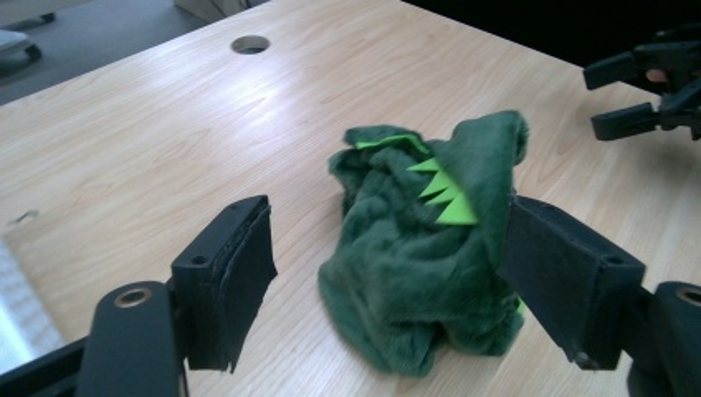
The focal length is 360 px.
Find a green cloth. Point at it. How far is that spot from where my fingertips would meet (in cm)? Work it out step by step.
Where the fingertips would meet: at (381, 222), depth ≈ 11.4 cm
Green cloth: at (417, 295), depth ≈ 16.8 cm
Ahead = object depth - fingertip depth = 16.8 - 11.4 = 5.4 cm
Right of the fingertips ≈ 2.2 cm
Down from the fingertips ≈ 3.8 cm
Total distance = √(ahead² + right² + down²) = √(5.4² + 2.2² + 3.8²) = 7.0 cm
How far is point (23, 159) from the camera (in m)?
0.322
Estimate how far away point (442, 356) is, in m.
0.224
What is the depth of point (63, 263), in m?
0.257
